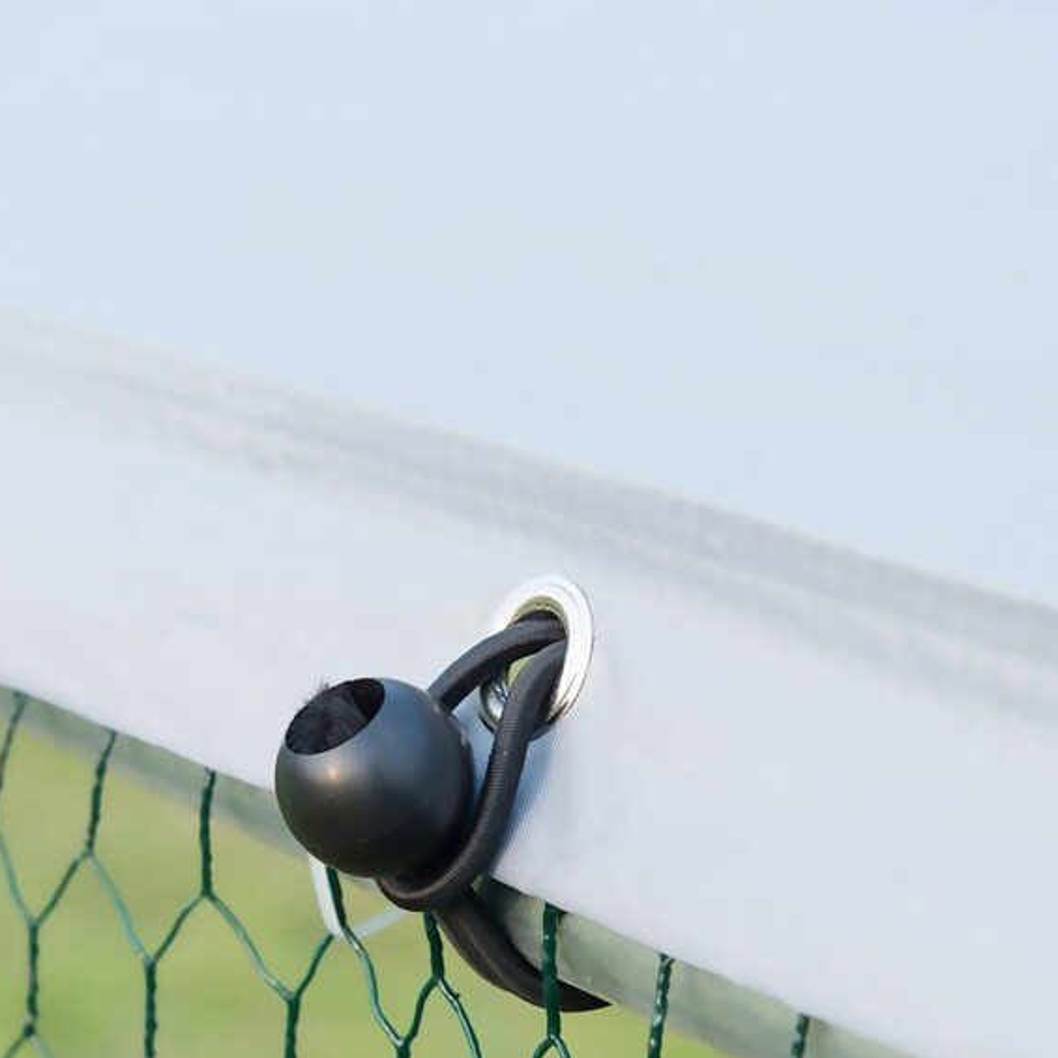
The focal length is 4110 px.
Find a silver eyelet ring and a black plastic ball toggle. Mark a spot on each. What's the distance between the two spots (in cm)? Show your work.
Silver eyelet ring: at (573, 628), depth ~ 56.4 cm
Black plastic ball toggle: at (375, 778), depth ~ 55.8 cm
Gap across the image ~ 3.4 cm
Depth gap = 56.4 - 55.8 = 0.6 cm
Straight-line distance = sqrt(gap across the image**2 + depth gap**2) = sqrt(3.4**2 + 0.6**2) = 3.5 cm
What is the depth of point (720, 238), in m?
0.58
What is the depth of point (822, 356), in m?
0.55
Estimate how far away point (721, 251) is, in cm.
57.4
